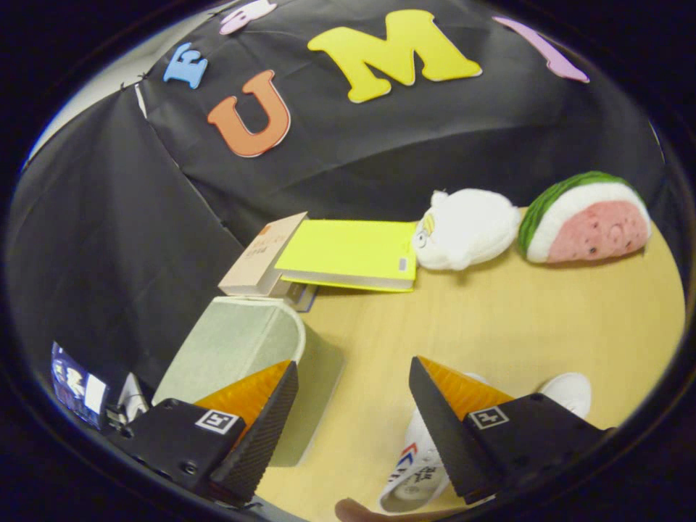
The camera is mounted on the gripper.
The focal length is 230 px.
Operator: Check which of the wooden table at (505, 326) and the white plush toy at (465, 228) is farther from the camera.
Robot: The white plush toy.
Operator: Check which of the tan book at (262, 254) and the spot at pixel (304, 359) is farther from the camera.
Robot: The tan book at (262, 254).
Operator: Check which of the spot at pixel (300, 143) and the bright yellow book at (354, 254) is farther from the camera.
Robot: The spot at pixel (300, 143).
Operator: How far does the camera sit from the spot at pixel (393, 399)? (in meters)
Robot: Roughly 0.242 meters.
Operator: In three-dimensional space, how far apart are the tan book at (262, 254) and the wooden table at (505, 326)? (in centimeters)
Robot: Roughly 48.1 centimeters.
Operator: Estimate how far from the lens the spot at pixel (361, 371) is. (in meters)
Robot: Roughly 0.298 meters.
